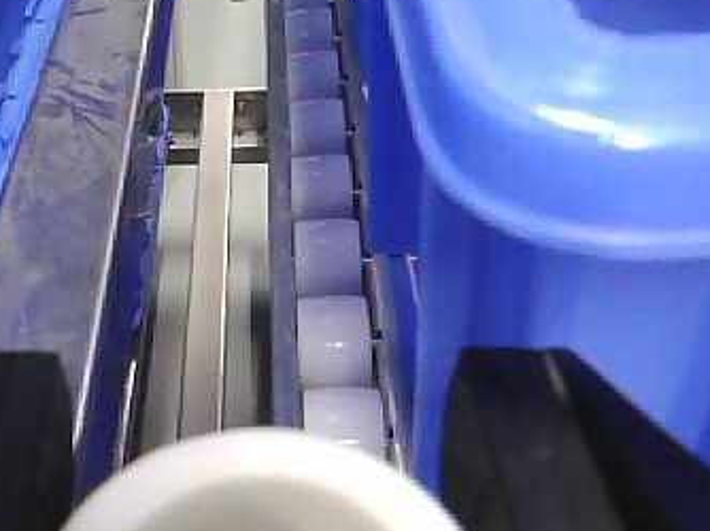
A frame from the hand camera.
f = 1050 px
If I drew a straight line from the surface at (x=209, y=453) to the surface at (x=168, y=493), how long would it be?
0.2 inches

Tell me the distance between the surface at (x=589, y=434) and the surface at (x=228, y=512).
1.3 inches

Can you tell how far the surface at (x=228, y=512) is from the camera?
3.8 inches

